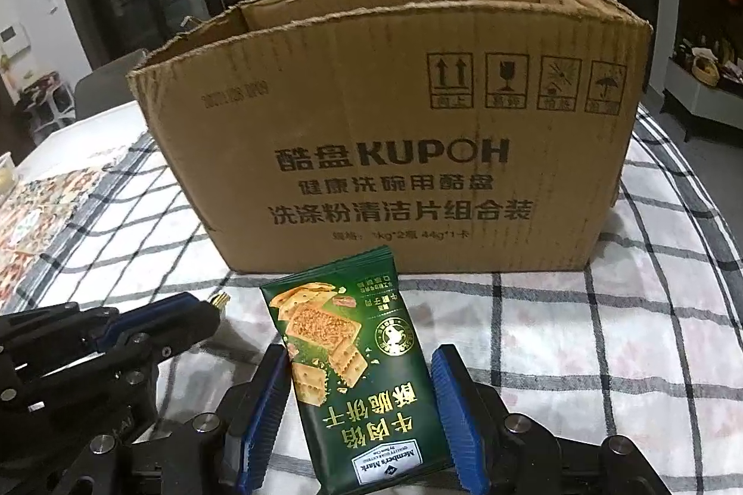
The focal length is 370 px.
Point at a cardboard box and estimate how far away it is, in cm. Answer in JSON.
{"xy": [453, 119], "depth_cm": 13.6}
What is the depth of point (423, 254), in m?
0.203
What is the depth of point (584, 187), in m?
0.149
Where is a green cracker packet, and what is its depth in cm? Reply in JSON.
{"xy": [341, 316], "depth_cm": 12.4}
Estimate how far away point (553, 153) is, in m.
0.139
